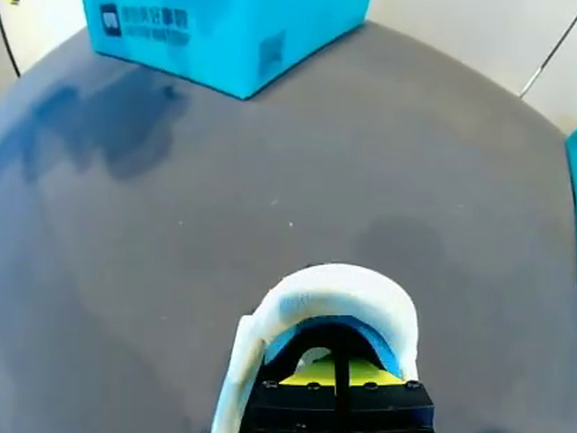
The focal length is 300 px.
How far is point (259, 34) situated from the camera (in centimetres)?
23.3

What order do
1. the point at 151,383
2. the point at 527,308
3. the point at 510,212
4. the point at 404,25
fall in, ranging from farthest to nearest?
the point at 404,25, the point at 510,212, the point at 527,308, the point at 151,383

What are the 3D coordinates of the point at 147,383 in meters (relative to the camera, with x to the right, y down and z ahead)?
(-0.097, 0.103, 0.155)

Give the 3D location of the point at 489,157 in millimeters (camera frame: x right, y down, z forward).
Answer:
(222, -73, 272)

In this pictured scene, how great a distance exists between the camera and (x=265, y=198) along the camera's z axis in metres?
0.23

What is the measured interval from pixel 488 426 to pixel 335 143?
10.66 inches

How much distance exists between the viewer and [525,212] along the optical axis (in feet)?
0.78

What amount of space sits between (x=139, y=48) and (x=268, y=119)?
0.23m

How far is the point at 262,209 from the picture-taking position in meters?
0.22

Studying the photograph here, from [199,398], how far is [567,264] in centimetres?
36.6

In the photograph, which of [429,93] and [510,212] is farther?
[429,93]

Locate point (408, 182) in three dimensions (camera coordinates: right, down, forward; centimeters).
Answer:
(10.4, -3.1, 24.3)

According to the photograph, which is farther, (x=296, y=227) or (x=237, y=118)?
(x=237, y=118)

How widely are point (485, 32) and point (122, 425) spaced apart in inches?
66.25

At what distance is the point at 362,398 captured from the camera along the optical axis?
7.2 cm

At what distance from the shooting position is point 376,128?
276 millimetres

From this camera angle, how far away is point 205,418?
0.479 ft

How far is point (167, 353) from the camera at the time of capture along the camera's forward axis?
0.17 metres

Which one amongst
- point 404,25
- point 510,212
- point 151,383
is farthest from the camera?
point 404,25

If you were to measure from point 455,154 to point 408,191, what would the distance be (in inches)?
3.47

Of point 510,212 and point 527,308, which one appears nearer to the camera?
point 527,308

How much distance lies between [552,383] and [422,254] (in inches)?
6.98

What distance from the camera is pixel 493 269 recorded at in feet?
0.66
